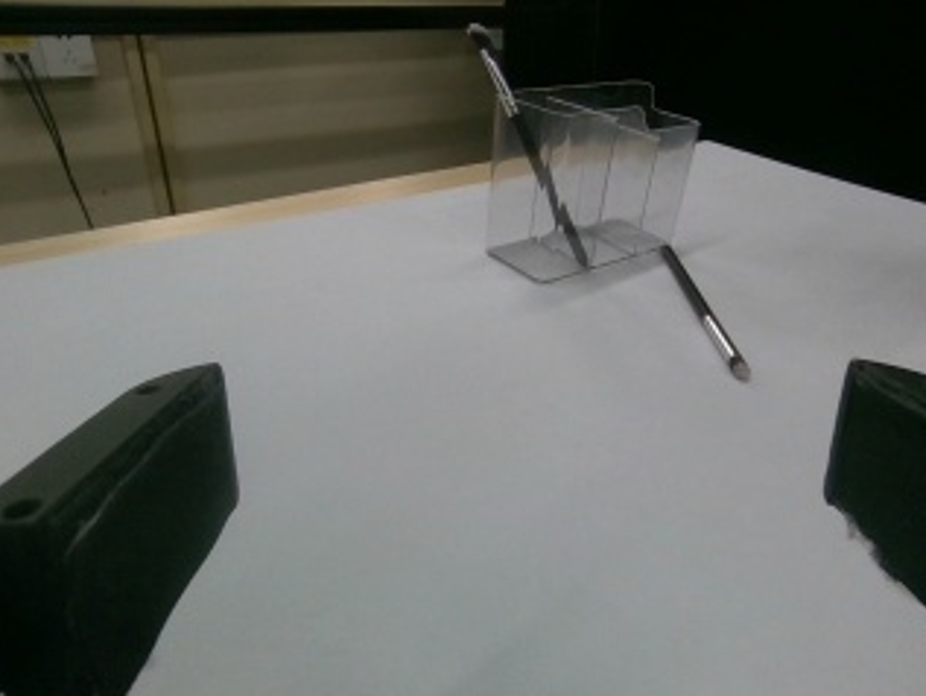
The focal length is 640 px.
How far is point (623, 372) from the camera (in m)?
0.308
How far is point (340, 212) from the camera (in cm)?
46.3
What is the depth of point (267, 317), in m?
0.332
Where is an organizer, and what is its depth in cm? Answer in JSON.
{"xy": [614, 147], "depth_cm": 36.0}
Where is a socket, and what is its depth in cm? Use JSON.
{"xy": [59, 54], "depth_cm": 117.3}
